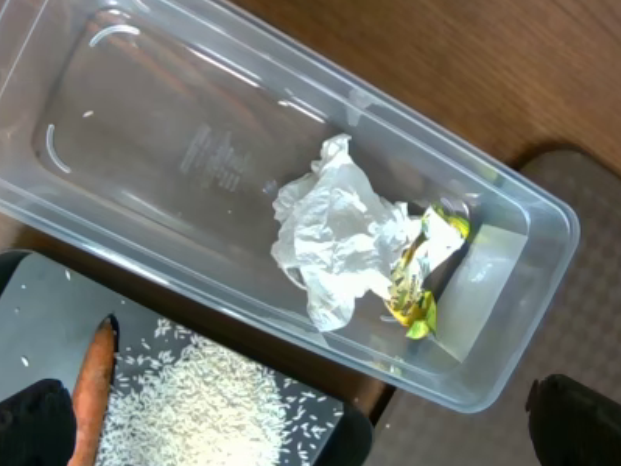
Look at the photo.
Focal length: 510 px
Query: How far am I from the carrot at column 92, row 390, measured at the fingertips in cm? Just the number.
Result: 27.2
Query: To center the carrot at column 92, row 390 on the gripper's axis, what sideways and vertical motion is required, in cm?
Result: left: 13.1 / down: 16.5
